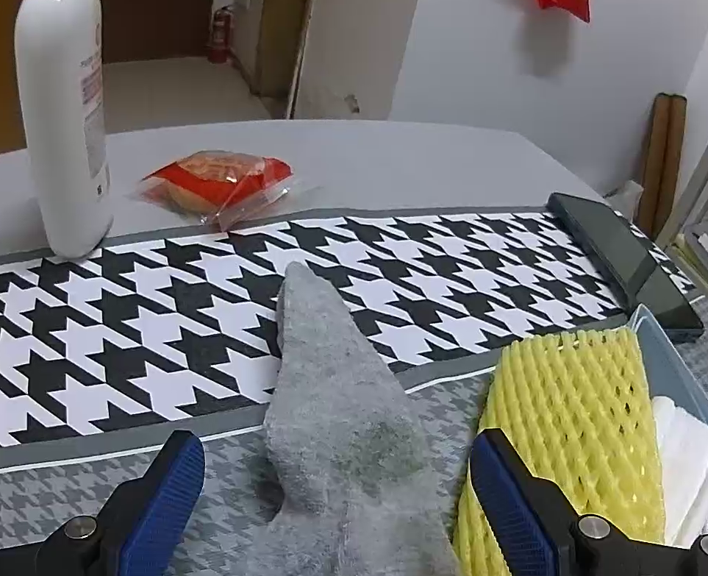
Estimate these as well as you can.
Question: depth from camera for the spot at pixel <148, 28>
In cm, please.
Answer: 285.1 cm from the camera.

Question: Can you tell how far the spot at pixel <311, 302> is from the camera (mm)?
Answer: Roughly 175 mm.

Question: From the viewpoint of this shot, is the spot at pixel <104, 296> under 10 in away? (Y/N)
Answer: Y

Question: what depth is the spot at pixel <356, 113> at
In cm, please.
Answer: Maybe 146.4 cm.

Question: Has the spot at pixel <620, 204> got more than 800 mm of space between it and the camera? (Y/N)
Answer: Y

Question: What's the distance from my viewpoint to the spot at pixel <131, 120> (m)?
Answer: That's 2.102 m.

